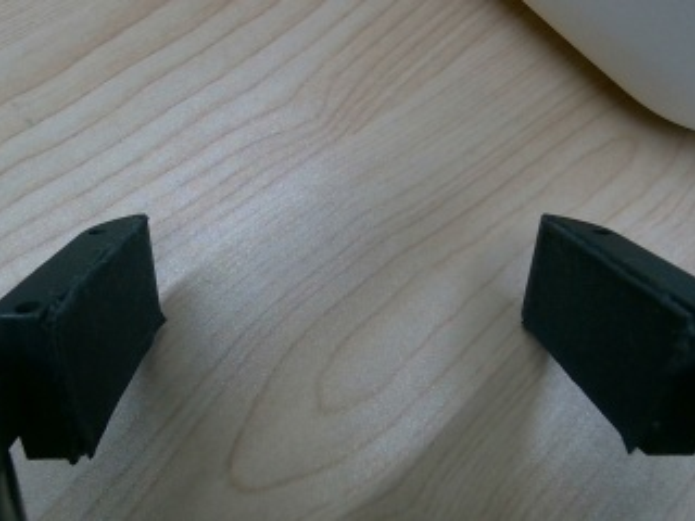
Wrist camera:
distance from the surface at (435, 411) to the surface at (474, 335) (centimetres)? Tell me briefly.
Estimated: 1.9 centimetres.
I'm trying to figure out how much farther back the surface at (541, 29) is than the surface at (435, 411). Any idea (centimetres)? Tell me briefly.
About 4.6 centimetres further away.
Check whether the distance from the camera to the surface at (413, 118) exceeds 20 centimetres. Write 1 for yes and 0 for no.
0
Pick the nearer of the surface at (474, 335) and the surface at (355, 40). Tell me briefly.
The surface at (474, 335) is closest.
